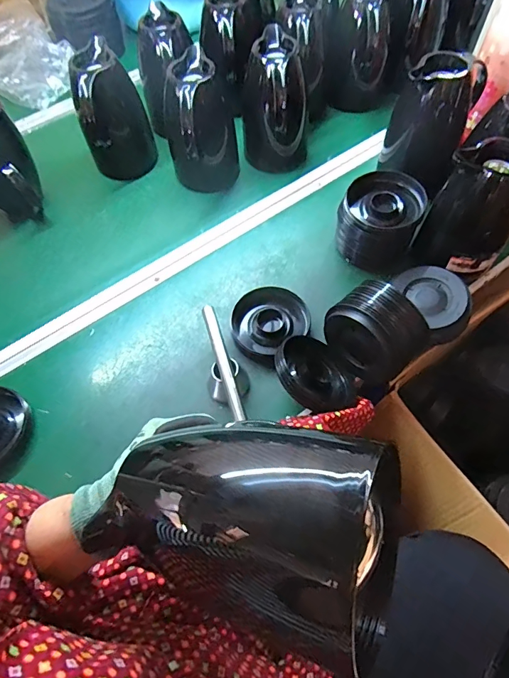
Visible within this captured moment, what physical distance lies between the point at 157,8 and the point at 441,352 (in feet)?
2.819

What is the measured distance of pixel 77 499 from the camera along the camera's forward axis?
32.0cm

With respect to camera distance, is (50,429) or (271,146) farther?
(271,146)

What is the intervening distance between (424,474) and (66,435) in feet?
1.712

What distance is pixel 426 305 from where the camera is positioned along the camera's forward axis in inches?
24.23

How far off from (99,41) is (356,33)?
48.7cm

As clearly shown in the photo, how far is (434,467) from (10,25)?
134.9 cm

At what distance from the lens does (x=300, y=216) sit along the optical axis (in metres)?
0.782

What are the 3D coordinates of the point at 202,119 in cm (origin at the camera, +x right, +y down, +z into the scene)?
(-9.5, -39.9, 74.6)

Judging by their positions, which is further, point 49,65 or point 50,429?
point 49,65

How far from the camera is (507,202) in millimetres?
563

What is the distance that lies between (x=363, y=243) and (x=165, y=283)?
1.121 feet

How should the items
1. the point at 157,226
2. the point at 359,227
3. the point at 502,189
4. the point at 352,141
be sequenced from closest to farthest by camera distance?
the point at 502,189, the point at 359,227, the point at 157,226, the point at 352,141

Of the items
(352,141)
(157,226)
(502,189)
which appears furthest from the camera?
(352,141)

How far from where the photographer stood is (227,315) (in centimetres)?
67.2

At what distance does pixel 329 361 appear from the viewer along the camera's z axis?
0.581 m

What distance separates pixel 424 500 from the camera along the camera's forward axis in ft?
1.971

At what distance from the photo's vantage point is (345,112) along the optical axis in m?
0.912

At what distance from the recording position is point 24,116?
954 millimetres

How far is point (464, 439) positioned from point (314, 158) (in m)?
0.612

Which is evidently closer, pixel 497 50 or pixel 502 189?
pixel 502 189

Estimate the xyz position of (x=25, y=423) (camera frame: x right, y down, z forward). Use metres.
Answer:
(-0.334, 0.124, 0.598)

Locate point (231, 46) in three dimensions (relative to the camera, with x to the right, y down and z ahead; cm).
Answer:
(-4.4, -55.2, 77.5)
